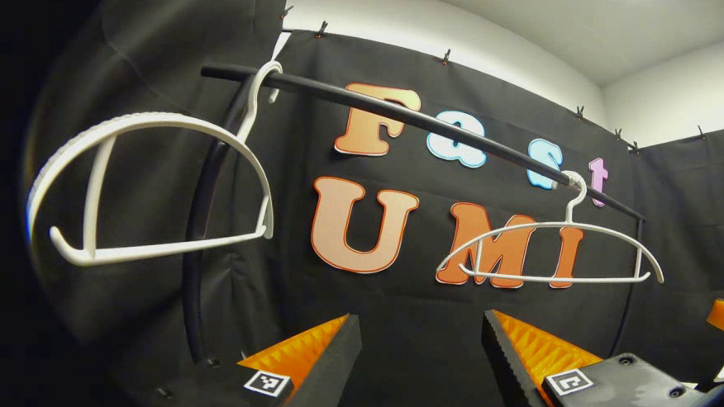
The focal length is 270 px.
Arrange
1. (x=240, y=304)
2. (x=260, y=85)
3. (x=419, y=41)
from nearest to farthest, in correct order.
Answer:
(x=260, y=85), (x=240, y=304), (x=419, y=41)

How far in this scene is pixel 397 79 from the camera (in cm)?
93.2

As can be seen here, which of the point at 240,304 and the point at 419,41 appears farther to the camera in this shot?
the point at 419,41

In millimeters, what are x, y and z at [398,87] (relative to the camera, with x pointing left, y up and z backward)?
(-123, 514, -931)

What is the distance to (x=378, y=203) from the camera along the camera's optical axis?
86.6cm

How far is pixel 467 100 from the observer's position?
932mm

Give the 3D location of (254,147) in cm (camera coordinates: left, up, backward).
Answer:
(38.9, 21.5, -86.3)

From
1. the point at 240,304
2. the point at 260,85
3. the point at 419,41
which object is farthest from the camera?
the point at 419,41

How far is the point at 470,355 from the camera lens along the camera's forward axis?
79.2 centimetres

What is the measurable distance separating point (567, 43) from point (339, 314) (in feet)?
8.099

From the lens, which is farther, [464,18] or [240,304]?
[464,18]

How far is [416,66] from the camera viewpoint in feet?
3.076

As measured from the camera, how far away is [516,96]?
35.85 inches

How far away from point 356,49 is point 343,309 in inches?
44.54

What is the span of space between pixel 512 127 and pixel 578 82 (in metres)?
1.381

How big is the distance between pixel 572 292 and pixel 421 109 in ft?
3.517

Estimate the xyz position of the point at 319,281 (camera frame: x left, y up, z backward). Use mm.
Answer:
(150, -289, -839)

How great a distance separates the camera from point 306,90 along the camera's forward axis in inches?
9.46

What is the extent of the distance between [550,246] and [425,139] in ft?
2.270

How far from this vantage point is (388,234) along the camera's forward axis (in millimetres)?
852

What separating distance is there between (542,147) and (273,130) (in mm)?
1045

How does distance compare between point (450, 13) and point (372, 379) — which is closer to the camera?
point (372, 379)

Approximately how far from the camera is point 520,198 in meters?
0.867
